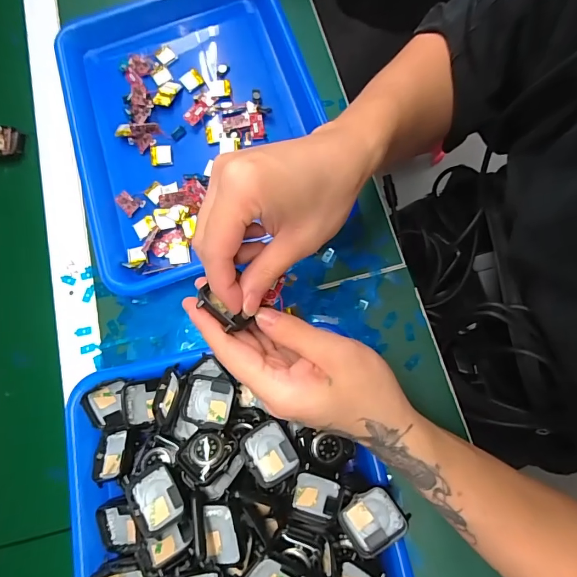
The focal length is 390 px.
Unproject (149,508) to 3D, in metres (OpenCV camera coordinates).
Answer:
(-0.104, 0.165, 0.294)

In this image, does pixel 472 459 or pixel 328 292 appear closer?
pixel 472 459

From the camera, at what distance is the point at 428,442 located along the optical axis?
24.0 centimetres

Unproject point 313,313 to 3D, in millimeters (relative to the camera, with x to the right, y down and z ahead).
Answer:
(23, 23, 366)

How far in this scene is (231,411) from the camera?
1.028 ft

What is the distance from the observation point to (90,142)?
15.82 inches

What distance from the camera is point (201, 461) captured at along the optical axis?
29.5cm

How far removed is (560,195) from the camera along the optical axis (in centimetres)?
27.5

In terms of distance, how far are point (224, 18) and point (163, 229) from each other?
0.912ft

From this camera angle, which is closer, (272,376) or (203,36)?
(272,376)

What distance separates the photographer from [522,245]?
0.318 meters

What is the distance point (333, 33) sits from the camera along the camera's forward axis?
27.50 inches

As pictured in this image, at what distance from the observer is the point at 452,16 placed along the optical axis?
0.319m

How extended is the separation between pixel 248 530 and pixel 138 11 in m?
0.531

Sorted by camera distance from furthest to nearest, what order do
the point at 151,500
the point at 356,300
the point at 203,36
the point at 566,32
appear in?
1. the point at 203,36
2. the point at 356,300
3. the point at 151,500
4. the point at 566,32

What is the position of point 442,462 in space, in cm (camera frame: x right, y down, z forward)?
(9.4, 10.6, 23.9)

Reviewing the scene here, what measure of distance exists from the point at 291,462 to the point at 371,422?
100 mm

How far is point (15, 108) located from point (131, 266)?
1146mm

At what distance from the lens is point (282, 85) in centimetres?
41.3

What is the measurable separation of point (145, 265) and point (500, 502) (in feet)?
1.107

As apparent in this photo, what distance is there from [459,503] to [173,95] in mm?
450

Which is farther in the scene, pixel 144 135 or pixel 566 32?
pixel 144 135

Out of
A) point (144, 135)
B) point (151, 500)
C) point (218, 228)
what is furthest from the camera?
point (144, 135)
